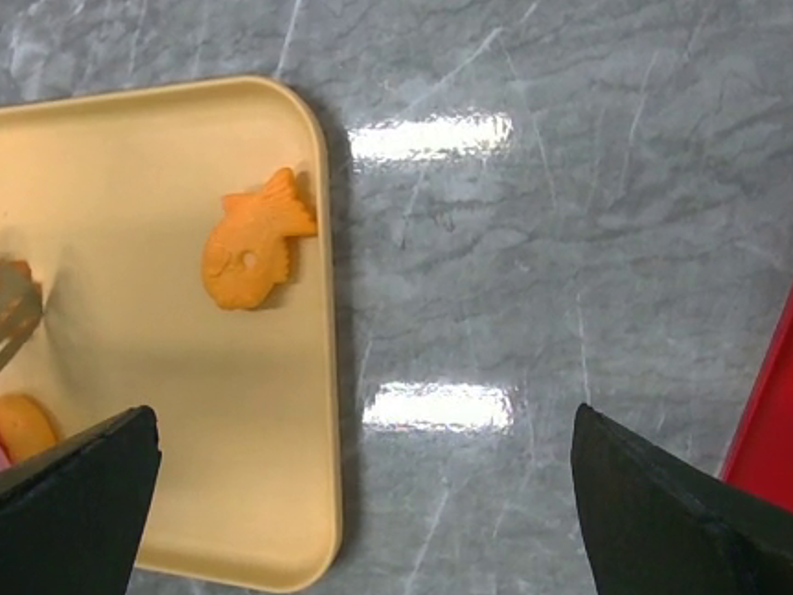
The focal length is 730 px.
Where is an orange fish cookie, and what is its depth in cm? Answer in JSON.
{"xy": [247, 251], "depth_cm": 29.4}
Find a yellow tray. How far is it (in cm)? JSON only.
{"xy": [100, 190], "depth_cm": 33.7}
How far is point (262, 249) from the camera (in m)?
0.294
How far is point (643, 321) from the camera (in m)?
0.260
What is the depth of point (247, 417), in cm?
32.5
